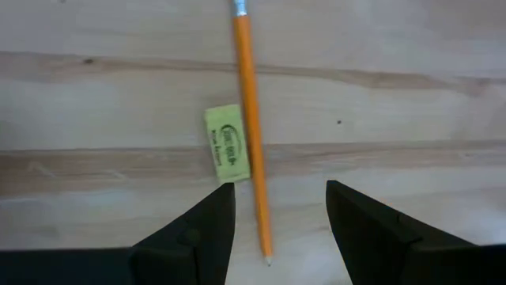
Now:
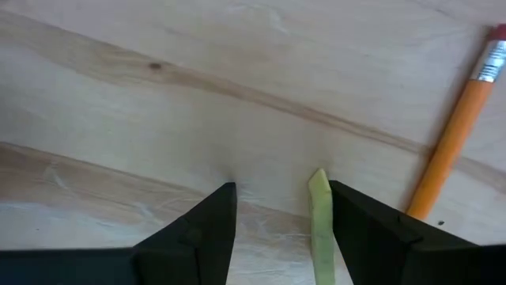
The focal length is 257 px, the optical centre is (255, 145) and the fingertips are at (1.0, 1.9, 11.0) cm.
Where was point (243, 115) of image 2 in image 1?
[167, 81]
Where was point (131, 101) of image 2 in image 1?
[81, 93]
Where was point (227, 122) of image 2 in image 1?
[157, 89]
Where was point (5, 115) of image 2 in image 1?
out of view
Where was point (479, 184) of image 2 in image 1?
[353, 86]
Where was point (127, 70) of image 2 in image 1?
[70, 69]
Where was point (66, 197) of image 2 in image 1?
[52, 181]
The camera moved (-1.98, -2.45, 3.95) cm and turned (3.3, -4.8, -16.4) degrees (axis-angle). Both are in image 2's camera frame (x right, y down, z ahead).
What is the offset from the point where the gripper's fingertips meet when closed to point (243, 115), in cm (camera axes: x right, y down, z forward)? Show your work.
Same point in image 1: (167, 81)
Lens distortion: small
With the camera's turn undone = (167, 81) rotated by (-3.3, 4.8, 16.4) degrees = (210, 79)
Parallax in y = 79 - 115 = -36 px
Pixels from centre = 79 - 145 = -66 px
Depth = (focal length * move down - pixels from centre * move ahead) / parallax = (257 * (-2.45) - (-66) * 3.95) / (-36) = (-629.65 - (-260.7)) / (-36) = -368.95 / (-36) = 10.2 cm
Right of the camera = (x - centre x) * depth / focal length = (243 - 255) * 10.2 / 257 = -0.5 cm
Down from the camera = (y - centre y) * depth / focal length = (115 - 145) * 10.2 / 257 = -1.2 cm
From the fingertips = (right, down, depth) - fingertips = (-0.5, -1.2, 10.2) - (1.0, 1.9, 11.0) = (-1.5, -3.1, -0.8) cm
Between the fingers? no
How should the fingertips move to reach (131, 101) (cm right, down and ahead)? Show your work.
Same point in image 1: (81, 93)
Lens distortion: small
With the camera's turn undone = (81, 93) rotated by (-3.3, 4.8, 16.4) degrees = (131, 69)
Parallax in y = 69 - 101 = -32 px
Pixels from centre = 69 - 145 = -76 px
Depth = (focal length * move down - pixels from centre * move ahead) / parallax = (257 * (-2.45) - (-76) * 3.95) / (-32) = (-629.65 - (-300.2)) / (-32) = -329.45 / (-32) = 10.3 cm
Right of the camera = (x - centre x) * depth / focal length = (131 - 255) * 10.3 / 257 = -5.0 cm
Down from the camera = (y - centre y) * depth / focal length = (101 - 145) * 10.3 / 257 = -1.8 cm
From the fingertips = (right, down, depth) - fingertips = (-5.0, -1.8, 10.3) - (1.0, 1.9, 11.0) = (-6.0, -3.7, -0.7) cm
Between the fingers? no
